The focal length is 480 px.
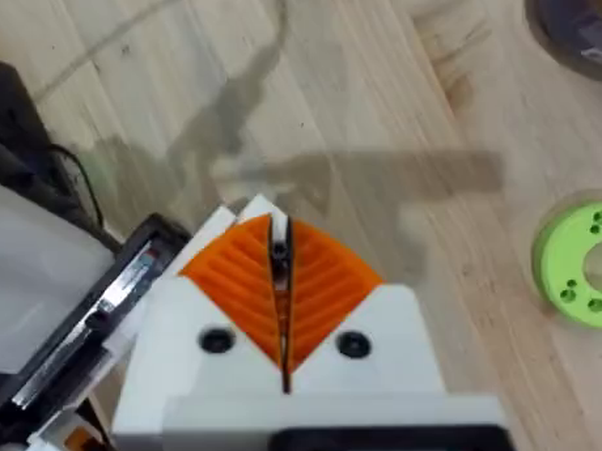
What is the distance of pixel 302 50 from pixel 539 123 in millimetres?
175

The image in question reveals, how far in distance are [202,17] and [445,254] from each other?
25.2cm

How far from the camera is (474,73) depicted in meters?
0.343

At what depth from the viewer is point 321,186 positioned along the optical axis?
0.360 metres

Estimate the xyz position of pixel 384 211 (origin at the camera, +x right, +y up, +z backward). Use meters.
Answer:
(0.061, 0.011, -0.360)

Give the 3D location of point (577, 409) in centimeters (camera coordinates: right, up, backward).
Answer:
(20.5, -13.7, -37.2)

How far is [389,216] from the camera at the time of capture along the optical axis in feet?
1.181

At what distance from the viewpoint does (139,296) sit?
18.2cm

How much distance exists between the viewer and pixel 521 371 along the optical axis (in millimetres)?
370

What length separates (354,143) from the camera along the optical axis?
0.354 metres

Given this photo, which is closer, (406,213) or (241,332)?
(241,332)

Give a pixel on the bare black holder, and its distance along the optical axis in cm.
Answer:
[110,313], 17.9 cm

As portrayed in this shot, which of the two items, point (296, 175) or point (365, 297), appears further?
point (296, 175)

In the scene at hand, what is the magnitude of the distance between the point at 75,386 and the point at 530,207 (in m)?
0.313

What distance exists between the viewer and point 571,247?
0.337 meters

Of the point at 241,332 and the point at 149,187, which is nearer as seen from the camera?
the point at 241,332

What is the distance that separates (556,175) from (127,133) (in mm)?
318

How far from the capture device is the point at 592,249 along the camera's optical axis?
1.158ft
